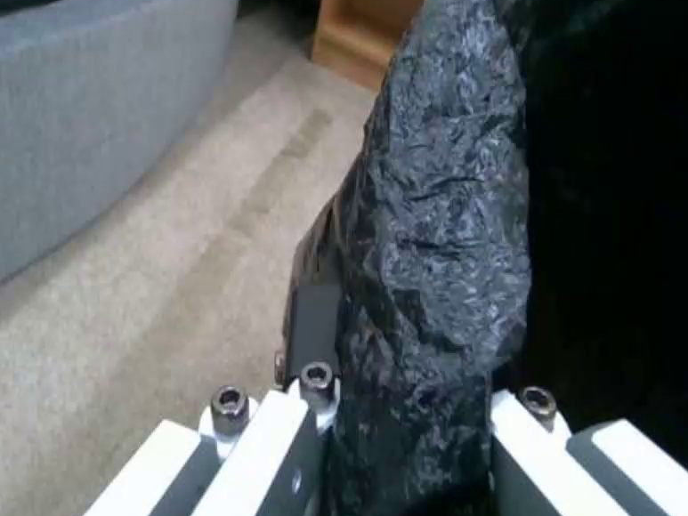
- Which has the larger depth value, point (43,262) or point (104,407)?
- Point (43,262), it's more distant.
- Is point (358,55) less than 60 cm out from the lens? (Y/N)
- N.
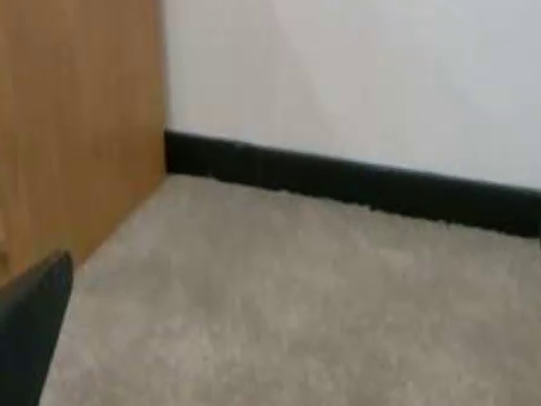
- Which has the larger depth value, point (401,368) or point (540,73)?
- Point (540,73), it's more distant.
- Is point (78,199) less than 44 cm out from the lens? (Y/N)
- N.
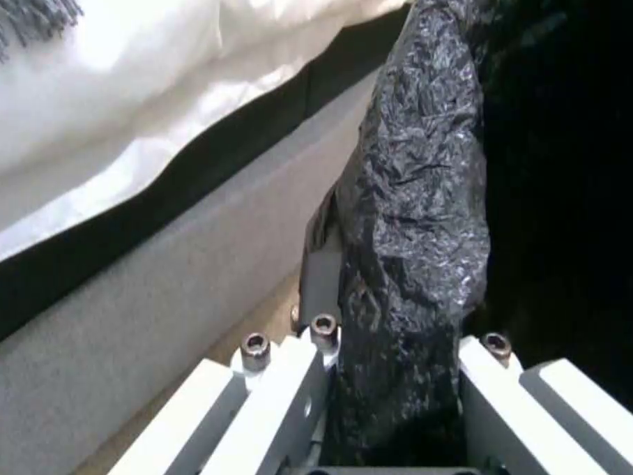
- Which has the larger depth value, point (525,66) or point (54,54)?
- Point (525,66), it's more distant.
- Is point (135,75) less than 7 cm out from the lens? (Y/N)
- N.
